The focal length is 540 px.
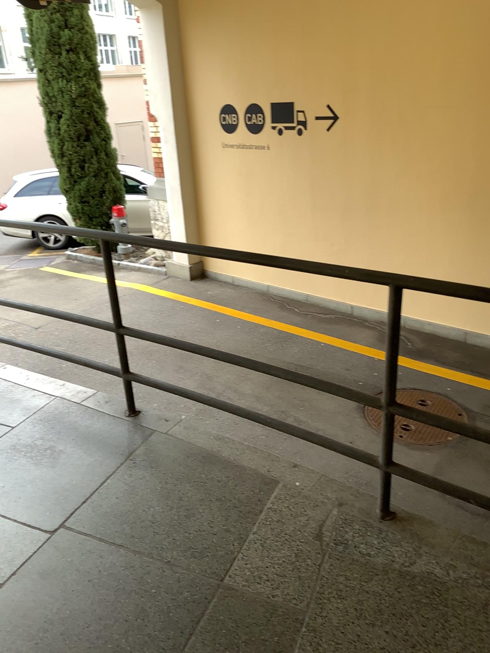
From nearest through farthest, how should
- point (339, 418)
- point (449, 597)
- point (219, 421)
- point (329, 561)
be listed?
point (449, 597), point (329, 561), point (219, 421), point (339, 418)

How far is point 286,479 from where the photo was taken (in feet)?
7.26

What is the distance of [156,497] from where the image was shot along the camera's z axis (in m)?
2.15

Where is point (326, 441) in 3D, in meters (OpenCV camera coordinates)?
(0.30, 0.44, 1.95)

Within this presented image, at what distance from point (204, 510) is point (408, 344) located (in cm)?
336

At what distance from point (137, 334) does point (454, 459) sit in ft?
7.52

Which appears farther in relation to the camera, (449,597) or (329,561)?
(329,561)

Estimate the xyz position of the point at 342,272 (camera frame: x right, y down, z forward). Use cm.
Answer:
(34, -16, 188)

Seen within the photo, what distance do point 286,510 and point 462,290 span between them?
1062 millimetres

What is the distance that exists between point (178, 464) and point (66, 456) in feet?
1.71

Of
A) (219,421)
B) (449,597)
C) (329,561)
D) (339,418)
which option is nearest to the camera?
(449,597)

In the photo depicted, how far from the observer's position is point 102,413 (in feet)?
9.04

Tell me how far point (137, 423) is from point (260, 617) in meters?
1.23

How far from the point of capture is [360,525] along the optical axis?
1.95m

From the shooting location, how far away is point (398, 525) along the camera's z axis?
1939 millimetres

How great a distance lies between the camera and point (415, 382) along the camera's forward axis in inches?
182

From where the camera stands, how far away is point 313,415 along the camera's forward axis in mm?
4238

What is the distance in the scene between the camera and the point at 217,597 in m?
1.72

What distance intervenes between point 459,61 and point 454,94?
308 millimetres

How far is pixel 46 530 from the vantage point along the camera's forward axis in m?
2.02

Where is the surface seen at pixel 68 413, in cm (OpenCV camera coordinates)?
(-90, 48, 278)

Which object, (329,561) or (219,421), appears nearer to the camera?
(329,561)
